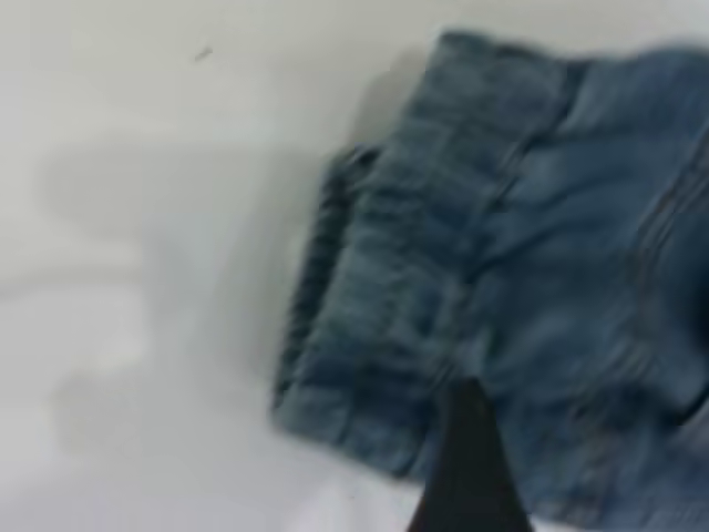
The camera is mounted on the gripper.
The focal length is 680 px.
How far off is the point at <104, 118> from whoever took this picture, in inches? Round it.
8
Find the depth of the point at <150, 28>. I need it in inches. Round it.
9
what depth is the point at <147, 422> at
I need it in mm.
202
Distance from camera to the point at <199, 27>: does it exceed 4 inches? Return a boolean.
true
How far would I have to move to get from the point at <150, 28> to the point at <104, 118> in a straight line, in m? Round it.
0.03
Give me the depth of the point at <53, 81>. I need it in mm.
203
